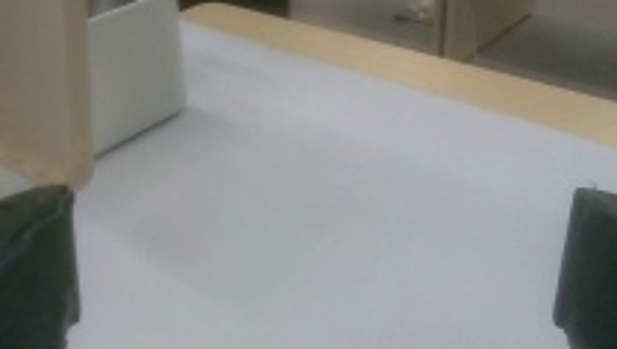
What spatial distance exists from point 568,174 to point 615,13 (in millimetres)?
2199

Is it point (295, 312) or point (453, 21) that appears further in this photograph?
point (453, 21)

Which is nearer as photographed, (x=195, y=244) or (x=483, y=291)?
(x=483, y=291)

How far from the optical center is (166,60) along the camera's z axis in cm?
43.2

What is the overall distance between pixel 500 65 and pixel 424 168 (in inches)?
68.18

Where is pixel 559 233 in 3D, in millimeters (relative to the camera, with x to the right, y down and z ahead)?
(130, 31, 344)

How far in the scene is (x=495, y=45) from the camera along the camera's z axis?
7.047 feet

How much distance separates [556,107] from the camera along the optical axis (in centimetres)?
49.2

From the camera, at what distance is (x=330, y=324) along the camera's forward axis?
0.981 feet

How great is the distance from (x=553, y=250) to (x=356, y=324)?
112 mm

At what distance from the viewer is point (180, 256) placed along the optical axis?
0.341 metres

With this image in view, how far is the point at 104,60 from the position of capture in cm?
39.6

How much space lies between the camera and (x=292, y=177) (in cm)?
39.8

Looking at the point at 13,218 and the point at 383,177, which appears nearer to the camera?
the point at 13,218

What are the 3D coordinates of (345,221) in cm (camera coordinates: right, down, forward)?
(2.0, 2.6, 36.0)

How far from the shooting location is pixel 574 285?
0.326 ft

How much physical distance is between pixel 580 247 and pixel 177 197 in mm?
311
